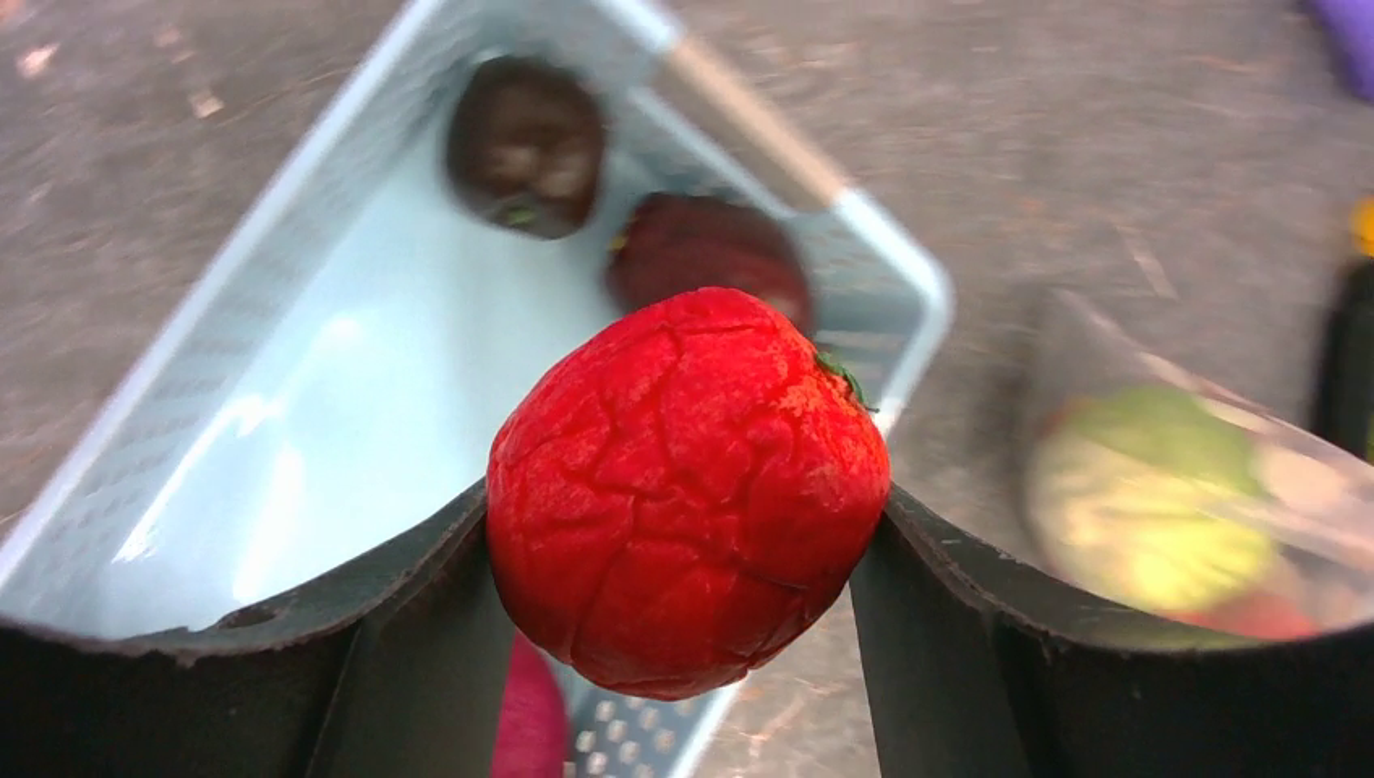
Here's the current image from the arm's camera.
### What is the distance between the camera and the dark maroon fruit at <527, 133> in cm?
Close to 24.0 cm.

### How far should the jaws open to grab the dark maroon fruit at <527, 133> in cm?
Maybe 5.2 cm.

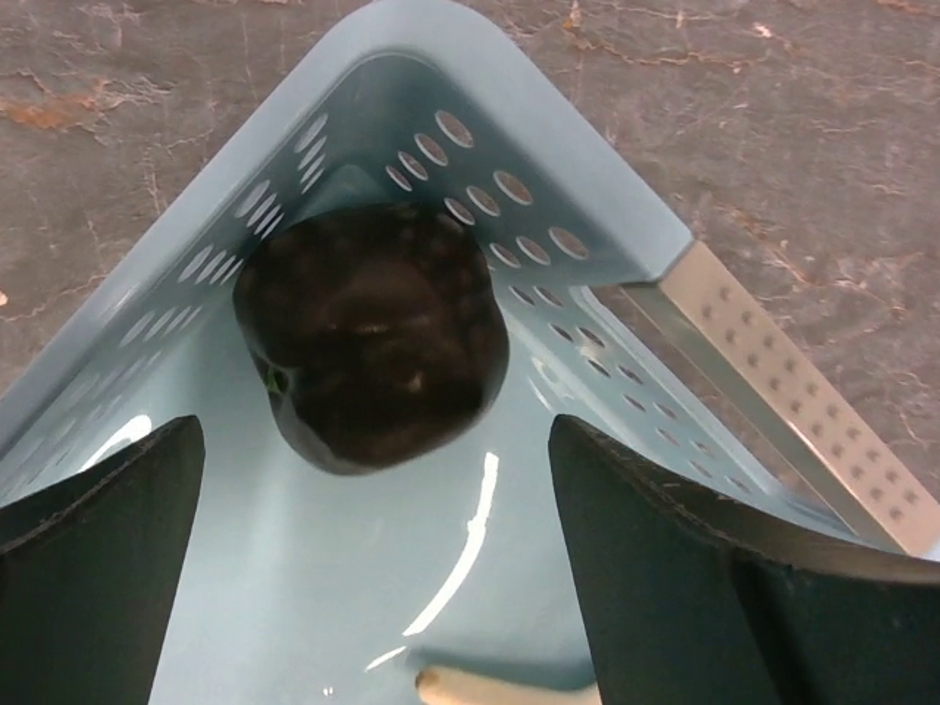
### What is the distance between the camera and the dark maroon fruit in cm?
Close to 13.0 cm.

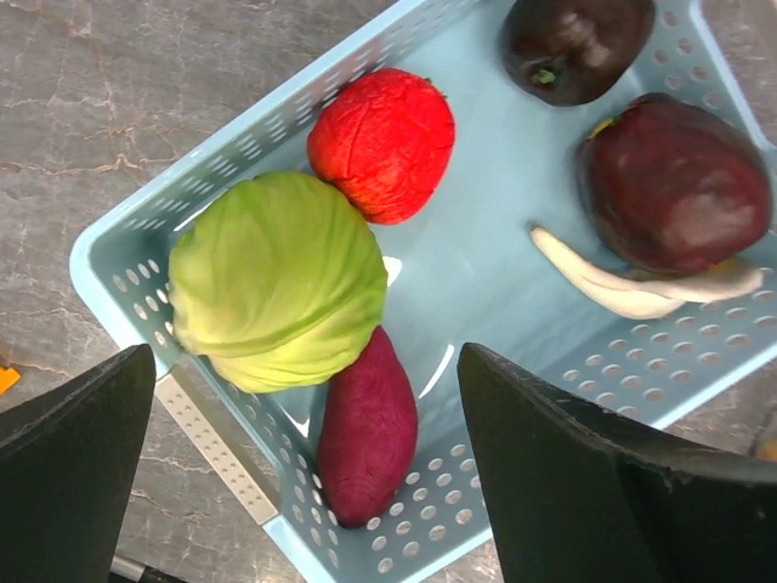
### What is the distance between the camera and the food at <381, 139> in cm?
Close to 21.6 cm.

